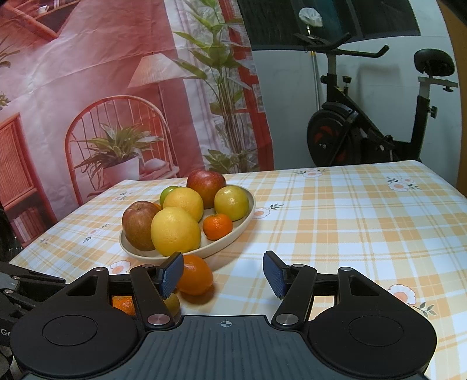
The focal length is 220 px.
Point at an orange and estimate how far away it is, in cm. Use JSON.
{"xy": [197, 279], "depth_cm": 18.1}
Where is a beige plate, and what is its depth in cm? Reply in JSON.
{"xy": [208, 247], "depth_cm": 21.5}
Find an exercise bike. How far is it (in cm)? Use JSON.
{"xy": [341, 135], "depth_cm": 106.3}
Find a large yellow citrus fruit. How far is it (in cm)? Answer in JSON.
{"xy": [175, 231], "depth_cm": 22.2}
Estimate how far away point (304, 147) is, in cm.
150.1
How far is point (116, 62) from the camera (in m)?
0.602
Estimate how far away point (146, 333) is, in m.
0.050
